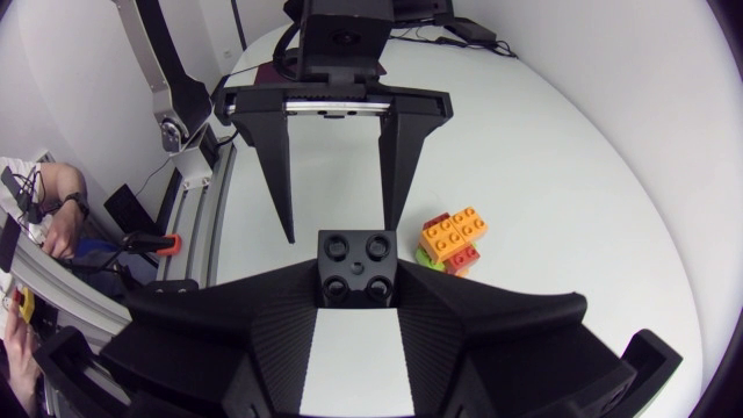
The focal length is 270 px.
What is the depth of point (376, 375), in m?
0.225
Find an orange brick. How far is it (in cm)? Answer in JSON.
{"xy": [442, 242], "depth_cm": 23.4}
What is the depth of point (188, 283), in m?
0.246
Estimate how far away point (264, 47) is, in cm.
87.0
